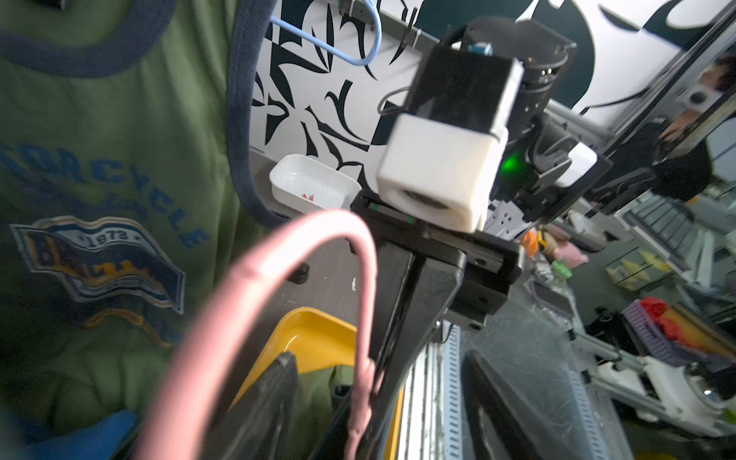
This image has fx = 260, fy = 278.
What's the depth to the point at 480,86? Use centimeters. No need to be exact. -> 7 centimeters
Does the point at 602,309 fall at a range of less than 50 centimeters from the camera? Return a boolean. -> false
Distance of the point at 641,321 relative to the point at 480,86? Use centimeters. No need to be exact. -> 161 centimeters
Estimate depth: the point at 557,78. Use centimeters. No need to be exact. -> 15 centimeters
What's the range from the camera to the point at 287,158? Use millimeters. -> 746 millimeters
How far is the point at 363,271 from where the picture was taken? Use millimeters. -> 72 millimeters
